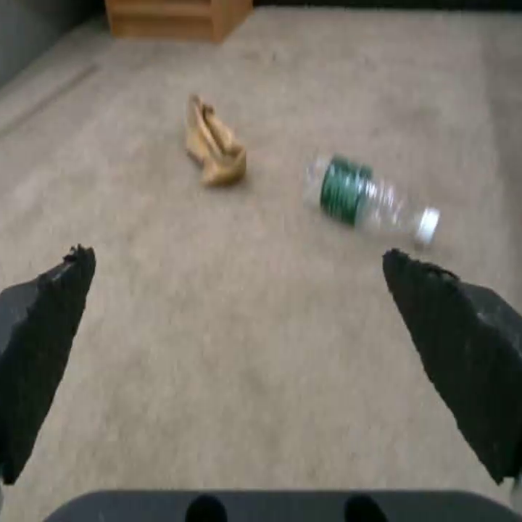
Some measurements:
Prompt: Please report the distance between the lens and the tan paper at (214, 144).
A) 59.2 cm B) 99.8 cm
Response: A)

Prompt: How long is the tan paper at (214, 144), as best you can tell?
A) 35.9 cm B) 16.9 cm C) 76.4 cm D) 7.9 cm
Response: B)

